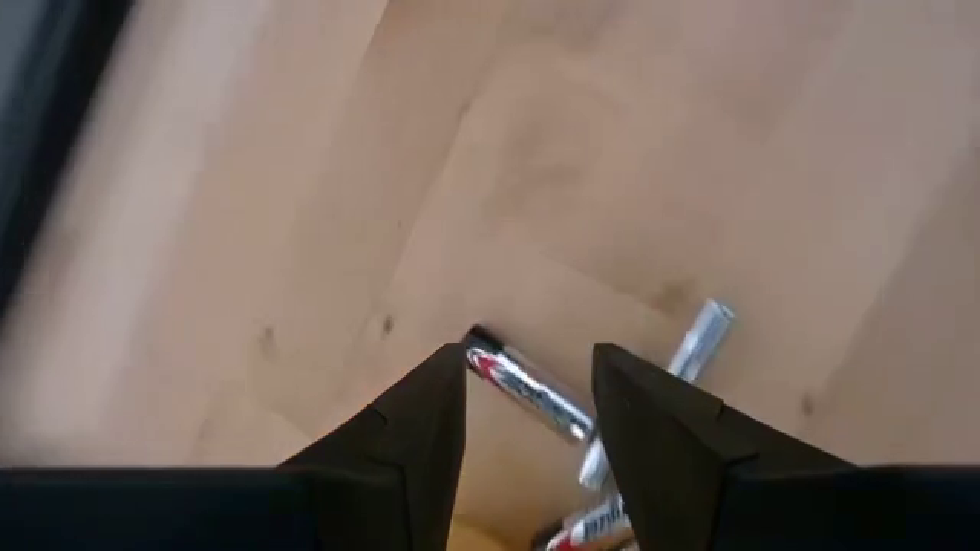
Tell me how far into the scene the small battery @ column 501, row 366 sits, measured from the camera. Measure in cm.
Answer: 16.9 centimeters
Give the horizontal offset in the image from the fingertips to the small battery @ column 501, row 366. Measure in cm.
Answer: Left: 0.8 centimeters
